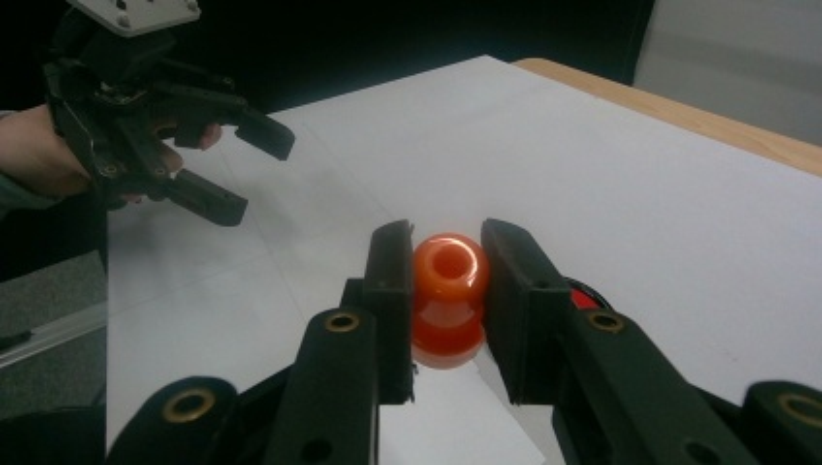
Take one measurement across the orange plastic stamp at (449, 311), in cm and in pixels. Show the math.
Actual span ≈ 3.2 cm
Opposite edges: (448, 367), (451, 233)
Span in the image = √((451 − 448)² + (367 − 233)²) = 134 px
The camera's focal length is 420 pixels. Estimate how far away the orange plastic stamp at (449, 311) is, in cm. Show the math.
Distance from the camera = focal length × actual span ÷ span in the image = 420 × 3.2 ÷ 134 = 10.0 cm
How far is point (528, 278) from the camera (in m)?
0.077
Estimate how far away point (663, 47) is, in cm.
145.8
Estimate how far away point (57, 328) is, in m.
1.186
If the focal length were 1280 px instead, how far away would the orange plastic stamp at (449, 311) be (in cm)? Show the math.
Distance from the camera = focal length × actual span ÷ span in the image = 1280 × 3.2 ÷ 134 = 30.6 cm
